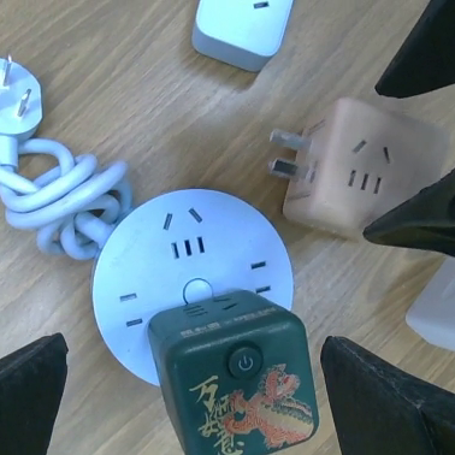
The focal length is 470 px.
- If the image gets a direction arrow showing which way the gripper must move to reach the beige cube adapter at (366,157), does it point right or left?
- Right
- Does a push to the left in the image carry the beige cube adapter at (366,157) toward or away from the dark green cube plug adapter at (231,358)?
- Toward
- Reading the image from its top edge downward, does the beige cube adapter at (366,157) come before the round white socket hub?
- Yes
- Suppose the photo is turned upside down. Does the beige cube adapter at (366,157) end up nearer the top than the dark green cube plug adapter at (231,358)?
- No
